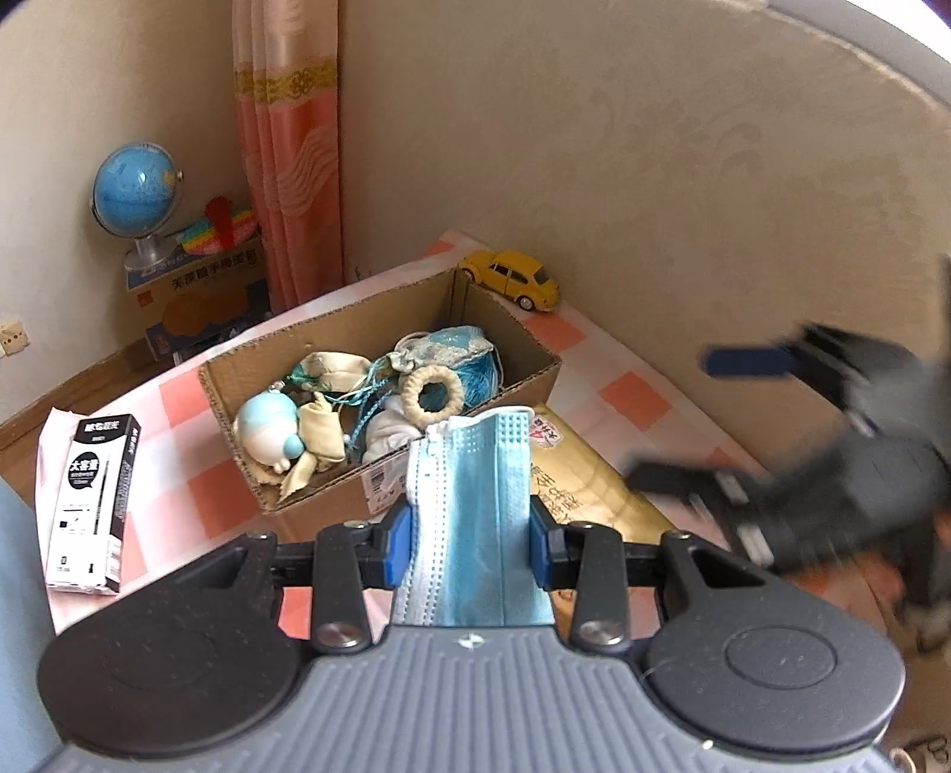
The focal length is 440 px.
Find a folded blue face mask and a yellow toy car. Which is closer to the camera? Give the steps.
Folded blue face mask: at (476, 476), depth ≈ 13.9 cm
Yellow toy car: at (515, 286), depth ≈ 45.2 cm
Compare the depths: 13.9 < 45.2
Answer: folded blue face mask
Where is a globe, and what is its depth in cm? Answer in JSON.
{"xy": [134, 191], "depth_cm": 61.3}
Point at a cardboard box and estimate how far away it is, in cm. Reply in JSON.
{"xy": [333, 357], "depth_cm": 30.0}
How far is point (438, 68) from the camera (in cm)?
45.0
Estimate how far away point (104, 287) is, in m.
0.812
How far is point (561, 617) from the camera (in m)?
0.198
